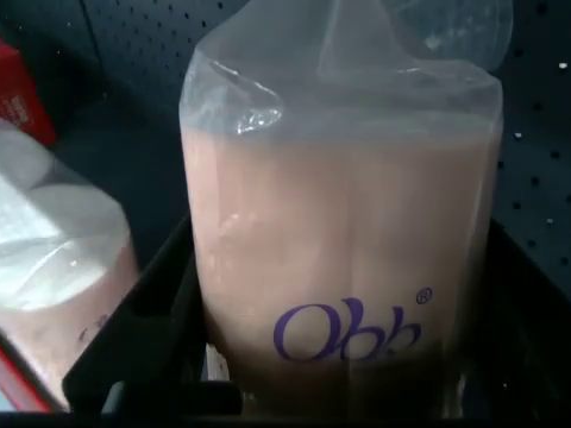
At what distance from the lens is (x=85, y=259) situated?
0.195m

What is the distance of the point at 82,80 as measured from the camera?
0.637 m

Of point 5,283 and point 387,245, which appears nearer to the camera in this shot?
point 387,245

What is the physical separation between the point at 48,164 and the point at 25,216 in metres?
0.054

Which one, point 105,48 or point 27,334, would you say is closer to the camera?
point 27,334

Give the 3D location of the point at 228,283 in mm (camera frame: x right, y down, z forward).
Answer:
(-11, 14, 80)

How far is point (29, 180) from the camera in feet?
0.714

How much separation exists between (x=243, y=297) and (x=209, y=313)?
1.2 cm

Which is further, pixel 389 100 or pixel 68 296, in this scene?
pixel 68 296

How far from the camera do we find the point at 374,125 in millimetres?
69

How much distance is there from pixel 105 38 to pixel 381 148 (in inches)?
23.38

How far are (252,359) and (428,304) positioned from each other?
0.128 feet

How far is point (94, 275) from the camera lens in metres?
0.194

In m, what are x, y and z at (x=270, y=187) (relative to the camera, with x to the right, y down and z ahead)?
(-0.003, -0.005, 0.071)

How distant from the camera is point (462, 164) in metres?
0.071

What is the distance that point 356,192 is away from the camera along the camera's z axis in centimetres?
7.0

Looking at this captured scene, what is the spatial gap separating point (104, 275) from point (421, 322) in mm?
167

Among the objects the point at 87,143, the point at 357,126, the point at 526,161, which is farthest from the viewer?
the point at 87,143

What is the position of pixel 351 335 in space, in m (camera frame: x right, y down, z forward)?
(0.014, 0.025, 0.079)

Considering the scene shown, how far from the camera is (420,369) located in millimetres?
84

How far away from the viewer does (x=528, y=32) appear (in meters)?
0.220

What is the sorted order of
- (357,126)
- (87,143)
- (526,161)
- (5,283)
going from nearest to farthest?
1. (357,126)
2. (5,283)
3. (526,161)
4. (87,143)

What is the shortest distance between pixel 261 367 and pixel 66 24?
0.675 metres
